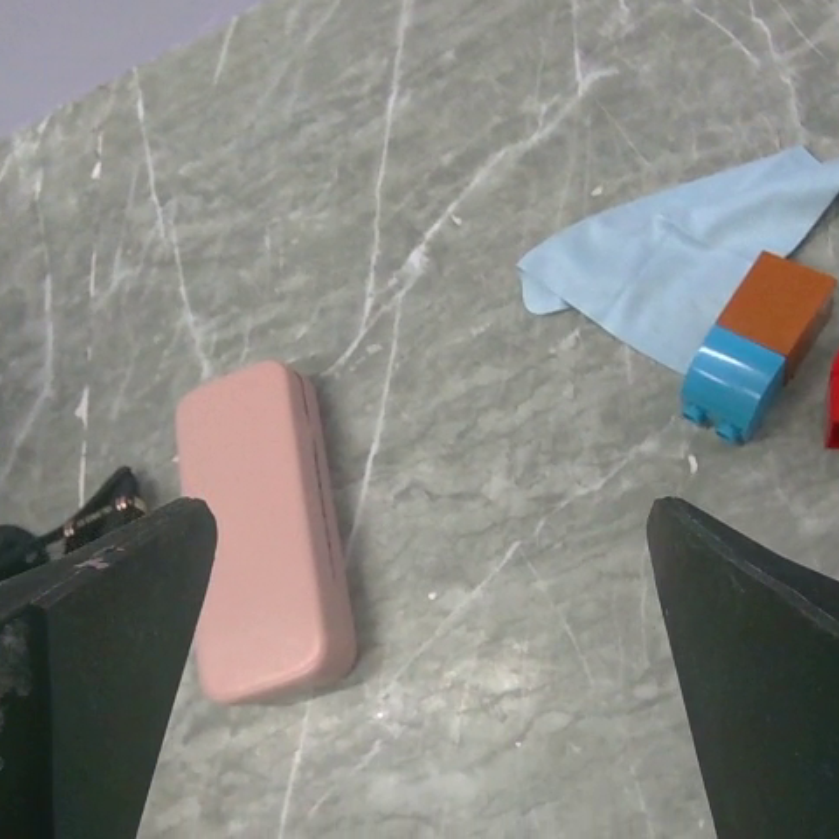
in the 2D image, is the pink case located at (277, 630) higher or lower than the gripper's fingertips Lower
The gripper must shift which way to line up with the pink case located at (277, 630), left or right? Left
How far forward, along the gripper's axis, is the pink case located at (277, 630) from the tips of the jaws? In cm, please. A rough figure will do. 6 centimeters
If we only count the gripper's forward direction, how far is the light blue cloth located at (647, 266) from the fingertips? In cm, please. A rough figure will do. 20 centimeters
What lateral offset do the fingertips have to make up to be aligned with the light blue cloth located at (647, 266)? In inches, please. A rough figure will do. Right: 4 inches
